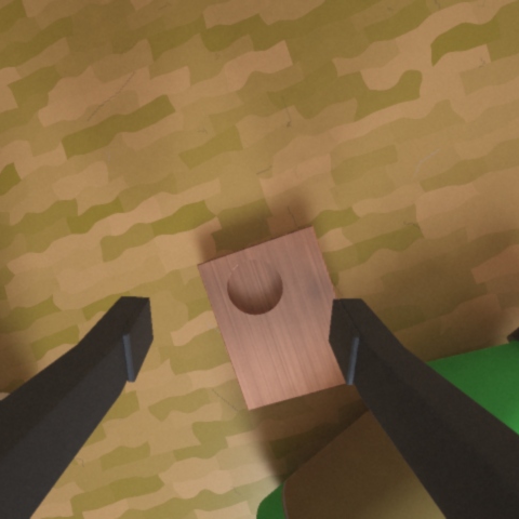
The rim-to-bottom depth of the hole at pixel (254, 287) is 0.6 centimeters.
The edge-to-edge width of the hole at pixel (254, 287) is 2.5 centimeters.
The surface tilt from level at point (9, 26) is 0 deg.
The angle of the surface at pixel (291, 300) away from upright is 90 deg.
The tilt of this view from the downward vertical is 6 deg.
